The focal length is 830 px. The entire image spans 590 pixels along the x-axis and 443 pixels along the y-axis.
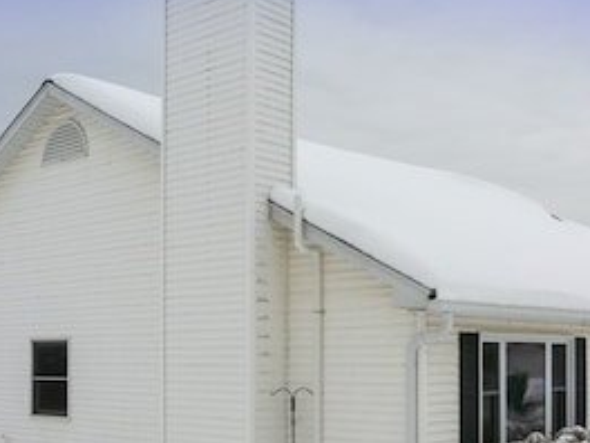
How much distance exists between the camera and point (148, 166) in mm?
11964

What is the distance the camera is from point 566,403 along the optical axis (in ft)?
35.0

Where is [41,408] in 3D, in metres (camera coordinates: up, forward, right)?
(-2.96, 13.09, -4.01)

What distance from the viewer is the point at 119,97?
12444 millimetres

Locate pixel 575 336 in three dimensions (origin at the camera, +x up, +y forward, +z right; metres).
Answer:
(-1.57, 11.02, 3.85)

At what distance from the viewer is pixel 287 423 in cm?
951

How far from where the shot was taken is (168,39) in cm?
1086

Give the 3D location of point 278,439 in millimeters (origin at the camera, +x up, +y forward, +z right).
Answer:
(-2531, 9421, -195)

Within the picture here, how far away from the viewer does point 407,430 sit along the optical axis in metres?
8.43

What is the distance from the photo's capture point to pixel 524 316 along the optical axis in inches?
371

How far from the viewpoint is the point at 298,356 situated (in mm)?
9583

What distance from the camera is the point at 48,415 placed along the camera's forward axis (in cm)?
1293
